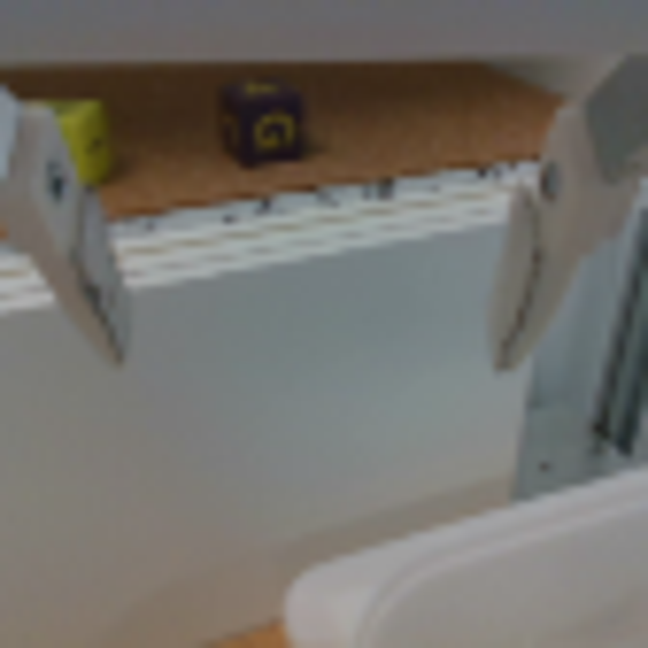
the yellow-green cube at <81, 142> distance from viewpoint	0.386 m.
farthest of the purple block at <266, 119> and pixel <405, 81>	Pixel <405, 81>.
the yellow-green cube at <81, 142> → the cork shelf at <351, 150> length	0.145 m.
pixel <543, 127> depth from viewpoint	0.488 m.
